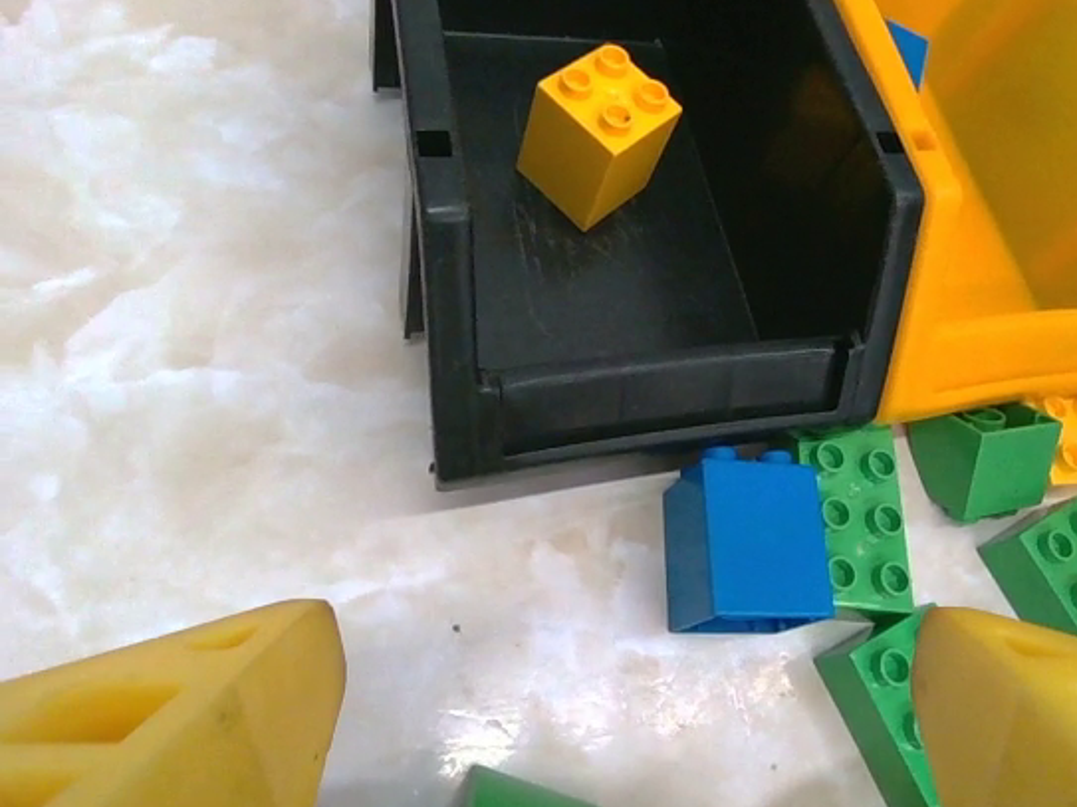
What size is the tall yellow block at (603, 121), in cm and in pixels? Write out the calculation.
Physical size: about 4.8 cm
Opposite edges: (540, 188), (646, 78)
Apparent size = sqrt((646 - 540)^2 + (188 - 78)^2) = 153 px
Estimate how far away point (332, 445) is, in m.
0.203
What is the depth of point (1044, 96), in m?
0.282
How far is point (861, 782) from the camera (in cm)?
20.2
